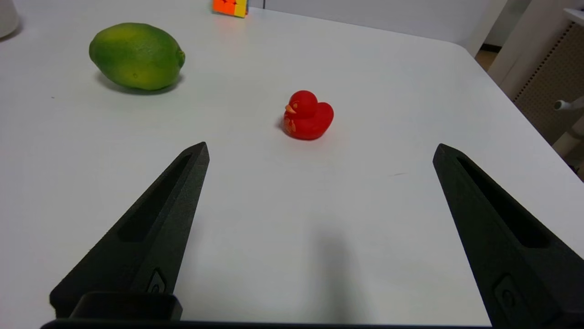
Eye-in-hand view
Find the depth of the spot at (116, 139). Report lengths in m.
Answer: 0.250 m
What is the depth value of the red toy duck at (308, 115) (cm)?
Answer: 27.6 cm
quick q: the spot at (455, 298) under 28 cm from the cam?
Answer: yes
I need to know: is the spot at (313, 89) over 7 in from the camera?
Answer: yes
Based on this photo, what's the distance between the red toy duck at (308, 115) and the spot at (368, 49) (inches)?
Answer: 11.8 in
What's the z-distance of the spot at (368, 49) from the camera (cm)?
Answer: 50.6 cm
